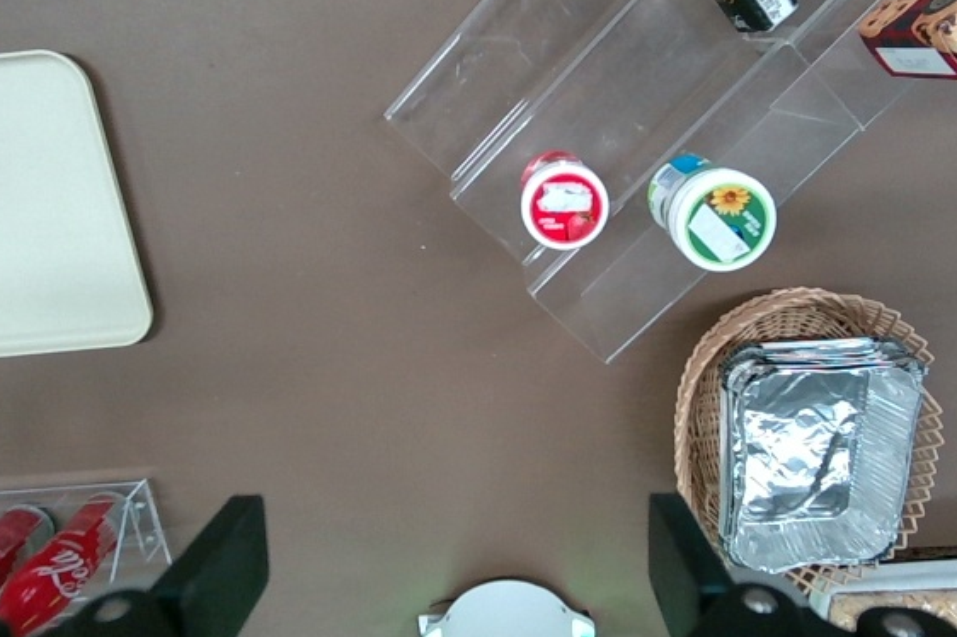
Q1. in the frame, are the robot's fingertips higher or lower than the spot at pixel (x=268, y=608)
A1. In the frame, the robot's fingertips appear higher than the spot at pixel (x=268, y=608).

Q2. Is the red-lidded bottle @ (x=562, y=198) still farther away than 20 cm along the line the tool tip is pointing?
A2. Yes

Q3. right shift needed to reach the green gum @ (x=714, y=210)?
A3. Yes

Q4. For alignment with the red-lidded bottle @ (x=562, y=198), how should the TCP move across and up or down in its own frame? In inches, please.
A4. In the end effector's frame, pointing the fingers straight at the red-lidded bottle @ (x=562, y=198) calls for a shift of 1.8 in right and 2.6 in up.

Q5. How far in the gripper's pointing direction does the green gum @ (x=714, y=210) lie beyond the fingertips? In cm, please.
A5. The remaining forward travel before the fingers are even with the green gum @ (x=714, y=210) is 20.7 cm.

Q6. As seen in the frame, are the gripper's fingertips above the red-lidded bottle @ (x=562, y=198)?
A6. No.

